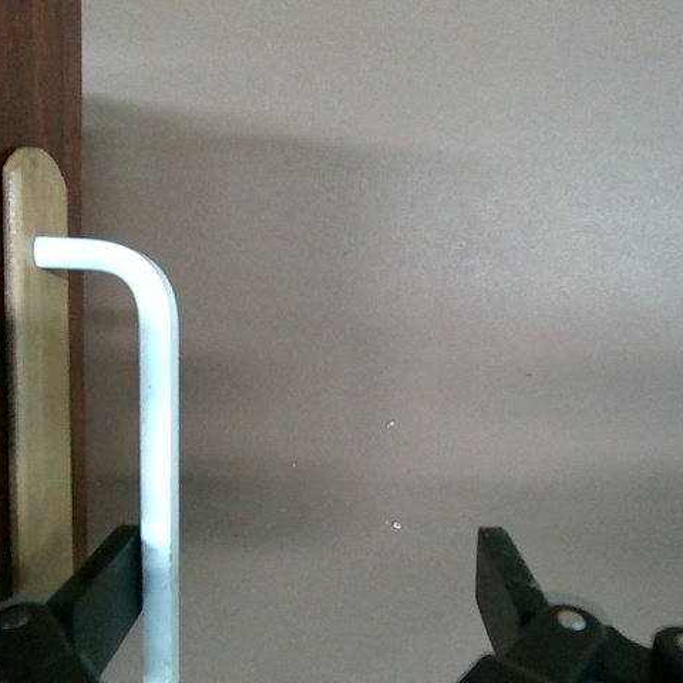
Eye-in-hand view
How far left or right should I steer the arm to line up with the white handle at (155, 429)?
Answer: Just about 1.4 in to the left.
